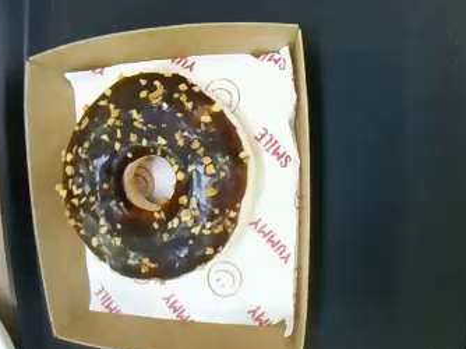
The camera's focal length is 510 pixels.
How much jaw opening does the donut @ 148,115 require (inches)? roughly 3.6 inches
Depth of the donut @ 148,115 from the viewer (inches)? roughly 8.6 inches
Tell me how far into the scene the shallow brown cardboard holder @ 184,341 sits, measured from the camera. Use inches. roughly 10.1 inches
